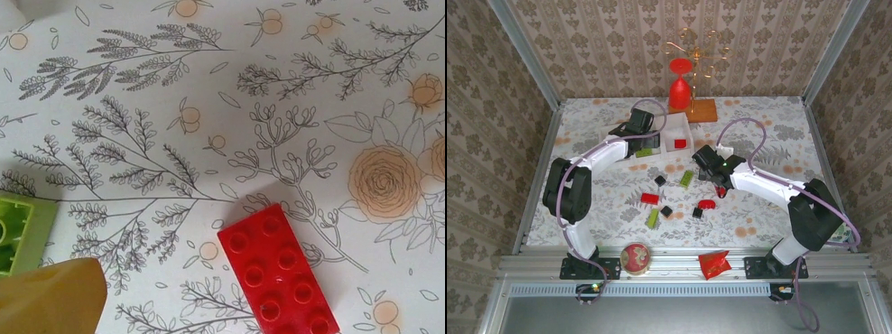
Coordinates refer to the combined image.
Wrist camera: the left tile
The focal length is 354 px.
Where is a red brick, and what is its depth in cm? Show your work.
Pixel: (278, 281)
Edge pixels: (246, 298), (311, 267)
Size in pixels = √((311 - 246)² + (298 - 267)²) = 72 px
Actual size ≈ 3.1 cm
Depth = focal length · actual size / size in pixels = 354 · 3.1 / 72 = 15.2 cm
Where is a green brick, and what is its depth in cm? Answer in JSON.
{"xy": [7, 231], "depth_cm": 15.1}
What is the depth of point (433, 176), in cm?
18.8
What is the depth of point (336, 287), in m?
0.176
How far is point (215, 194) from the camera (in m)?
0.179
